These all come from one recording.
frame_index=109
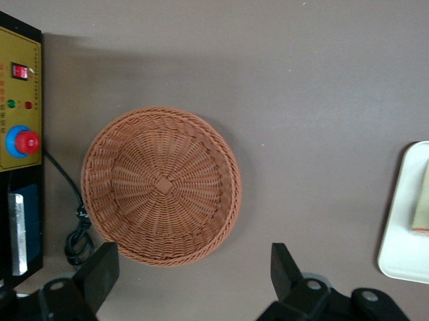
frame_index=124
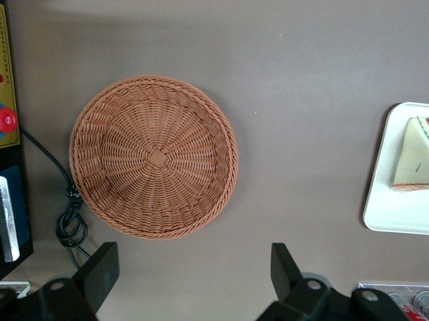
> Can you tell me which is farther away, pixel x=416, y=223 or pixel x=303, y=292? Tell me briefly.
For pixel x=416, y=223 versus pixel x=303, y=292, the deeper object is pixel x=416, y=223.
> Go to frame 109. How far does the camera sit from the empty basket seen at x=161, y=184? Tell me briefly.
Along the camera's viewing axis, the empty basket seen at x=161, y=184 is 499 mm out.
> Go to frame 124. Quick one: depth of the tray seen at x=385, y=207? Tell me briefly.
The tray seen at x=385, y=207 is at a depth of 537 mm.
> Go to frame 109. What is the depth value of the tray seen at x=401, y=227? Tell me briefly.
The tray seen at x=401, y=227 has a depth from the camera of 484 mm.
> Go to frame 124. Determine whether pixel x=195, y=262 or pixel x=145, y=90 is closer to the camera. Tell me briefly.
In the comparison between pixel x=195, y=262 and pixel x=145, y=90, the closer to the camera is pixel x=145, y=90.
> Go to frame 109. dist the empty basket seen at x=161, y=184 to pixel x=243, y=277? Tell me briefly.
distance from the empty basket seen at x=161, y=184 to pixel x=243, y=277 is roughly 254 mm
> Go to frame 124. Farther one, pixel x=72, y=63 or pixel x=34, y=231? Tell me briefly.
Ranking pixel x=72, y=63 and pixel x=34, y=231 by depth, the farther comes out as pixel x=34, y=231.
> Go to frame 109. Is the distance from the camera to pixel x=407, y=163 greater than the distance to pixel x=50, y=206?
no
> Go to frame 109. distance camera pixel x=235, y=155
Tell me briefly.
The estimated depth of pixel x=235, y=155 from the camera is 495 mm.
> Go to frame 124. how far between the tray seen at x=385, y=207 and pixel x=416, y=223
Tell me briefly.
The Euclidean distance from the tray seen at x=385, y=207 to pixel x=416, y=223 measures 81 mm.
